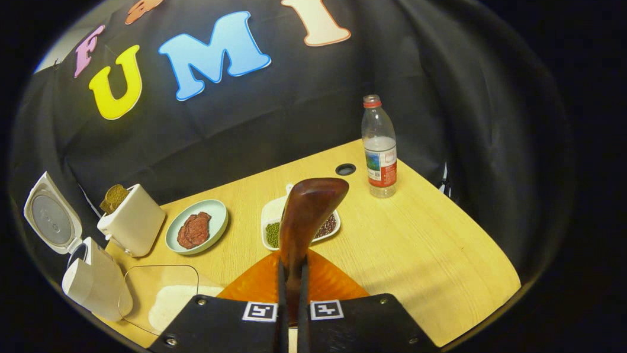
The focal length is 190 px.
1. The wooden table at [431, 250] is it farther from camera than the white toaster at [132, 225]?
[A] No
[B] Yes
[A]
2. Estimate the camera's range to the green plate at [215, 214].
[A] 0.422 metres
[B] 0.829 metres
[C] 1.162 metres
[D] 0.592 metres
[A]
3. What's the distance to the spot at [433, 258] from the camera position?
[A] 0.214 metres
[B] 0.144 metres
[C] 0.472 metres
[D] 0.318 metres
[A]
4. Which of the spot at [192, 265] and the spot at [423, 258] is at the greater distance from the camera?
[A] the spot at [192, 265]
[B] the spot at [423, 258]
[A]
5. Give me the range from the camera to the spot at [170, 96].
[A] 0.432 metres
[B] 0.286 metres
[A]
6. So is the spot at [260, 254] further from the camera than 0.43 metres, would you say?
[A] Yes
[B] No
[B]
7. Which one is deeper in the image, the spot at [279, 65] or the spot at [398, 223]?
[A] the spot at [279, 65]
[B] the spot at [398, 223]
[A]
